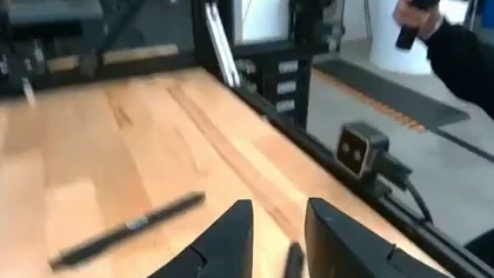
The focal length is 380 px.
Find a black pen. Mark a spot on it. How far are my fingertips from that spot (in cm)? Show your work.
Where the fingertips would meet: at (281, 219), depth ~ 11.0 cm
Black pen: at (86, 250), depth ~ 30.8 cm
Forward = object depth - fingertip depth = 30.8 - 11.0 = 19.8 cm
Right of the fingertips ~ -14.0 cm
Down from the fingertips ~ 6.0 cm
Total distance = sqrt(forward**2 + right**2 + down**2) = sqrt(19.8**2 + (-14.0)**2 + 6.0**2) = 25.0 cm
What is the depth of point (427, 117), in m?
2.538
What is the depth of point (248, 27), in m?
3.395
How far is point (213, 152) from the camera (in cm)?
45.4
